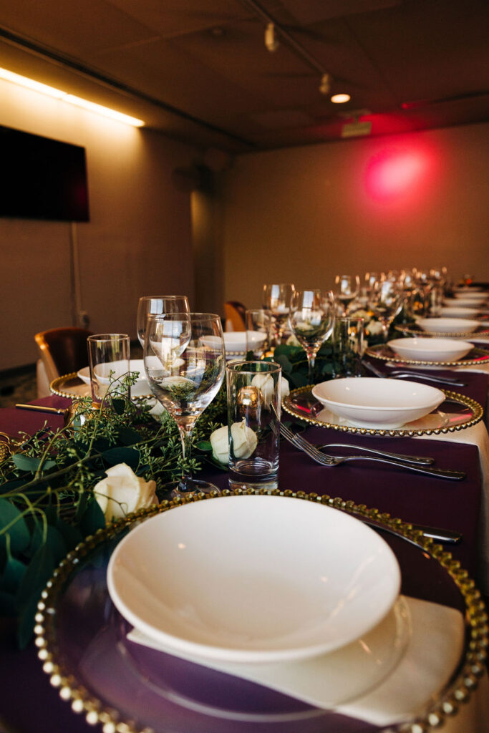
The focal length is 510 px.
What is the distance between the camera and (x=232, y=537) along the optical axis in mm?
473

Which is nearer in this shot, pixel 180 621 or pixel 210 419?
pixel 180 621

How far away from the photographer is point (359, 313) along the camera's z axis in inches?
88.3

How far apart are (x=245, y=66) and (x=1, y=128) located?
2323 millimetres

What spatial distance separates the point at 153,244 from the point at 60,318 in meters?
1.99

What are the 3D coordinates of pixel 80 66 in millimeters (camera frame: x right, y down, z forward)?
(-1476, -2697, 4590)

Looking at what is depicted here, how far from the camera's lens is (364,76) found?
4.96 metres

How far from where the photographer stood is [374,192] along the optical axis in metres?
7.90

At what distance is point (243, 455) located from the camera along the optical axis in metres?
0.67

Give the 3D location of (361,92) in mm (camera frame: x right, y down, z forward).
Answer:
(1255, -2946, 5484)

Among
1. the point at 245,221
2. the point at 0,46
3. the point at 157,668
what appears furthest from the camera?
the point at 245,221

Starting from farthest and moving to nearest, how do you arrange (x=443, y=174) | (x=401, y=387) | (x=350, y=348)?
(x=443, y=174) → (x=350, y=348) → (x=401, y=387)

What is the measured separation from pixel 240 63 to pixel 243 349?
12.8ft

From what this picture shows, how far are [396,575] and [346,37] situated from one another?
183 inches

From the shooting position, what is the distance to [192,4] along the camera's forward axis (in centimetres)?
345

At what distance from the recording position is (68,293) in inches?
223

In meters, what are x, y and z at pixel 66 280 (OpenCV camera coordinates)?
(-1.96, -0.94, 5.62)

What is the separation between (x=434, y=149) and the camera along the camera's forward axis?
24.2 ft

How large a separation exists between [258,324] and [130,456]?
1.22 meters

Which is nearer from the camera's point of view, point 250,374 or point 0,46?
point 250,374

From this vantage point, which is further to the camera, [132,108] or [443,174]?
[443,174]

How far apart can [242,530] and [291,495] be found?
0.25 feet

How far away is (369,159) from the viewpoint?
7852 millimetres
